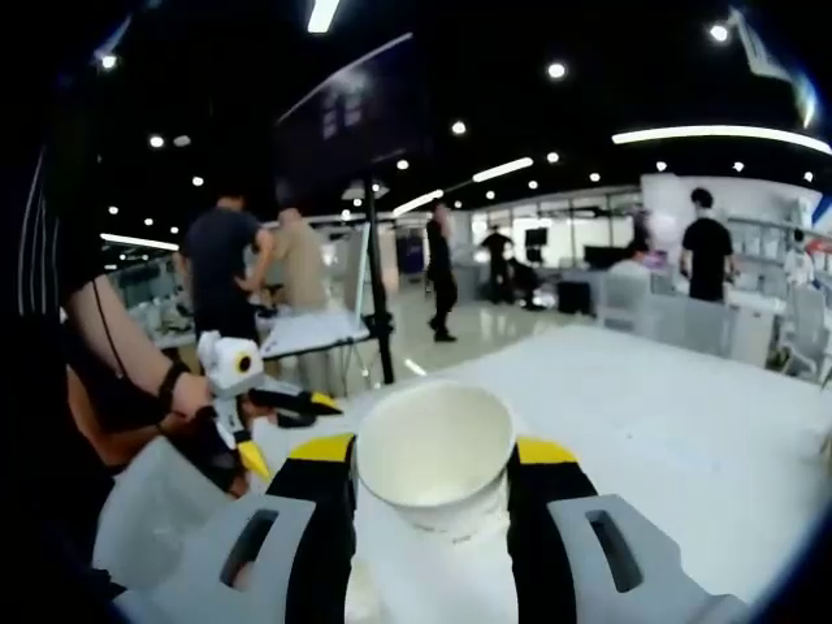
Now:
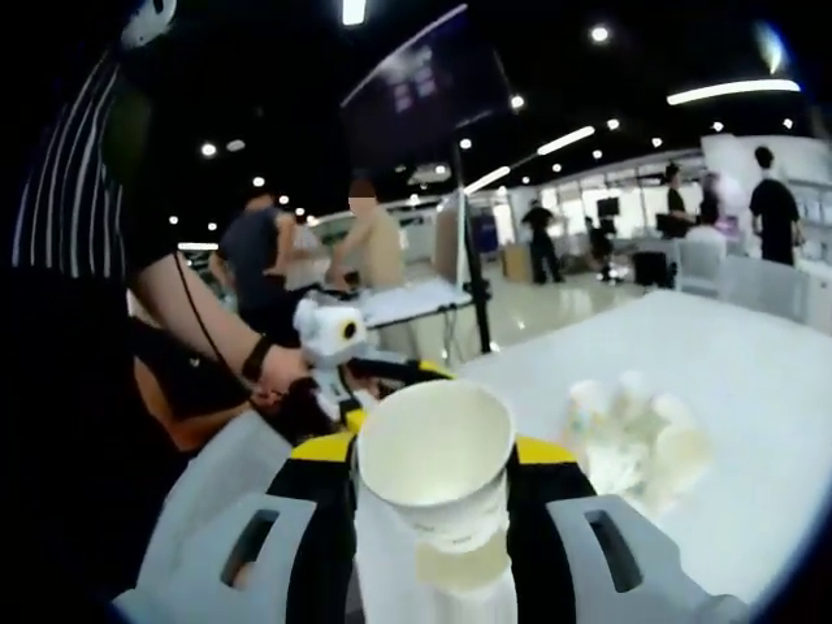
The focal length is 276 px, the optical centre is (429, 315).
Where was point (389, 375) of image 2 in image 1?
[285, 405]
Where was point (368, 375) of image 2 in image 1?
[268, 404]
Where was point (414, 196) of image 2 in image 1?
[345, 212]
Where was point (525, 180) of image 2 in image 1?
[457, 204]
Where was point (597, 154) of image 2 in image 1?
[533, 184]
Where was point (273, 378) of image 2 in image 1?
[183, 404]
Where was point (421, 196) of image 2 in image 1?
[353, 213]
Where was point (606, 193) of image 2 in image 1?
[537, 222]
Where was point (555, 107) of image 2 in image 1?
[498, 136]
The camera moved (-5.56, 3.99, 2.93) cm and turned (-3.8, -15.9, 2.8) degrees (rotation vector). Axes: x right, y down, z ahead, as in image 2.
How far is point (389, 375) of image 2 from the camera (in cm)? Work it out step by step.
In image 1: (285, 405)
Lens distortion: too large to triangulate
Estimated depth ≈ 43.3 cm
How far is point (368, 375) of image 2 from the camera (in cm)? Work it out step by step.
In image 1: (268, 404)
Lens distortion: too large to triangulate
Estimated depth ≈ 43.5 cm
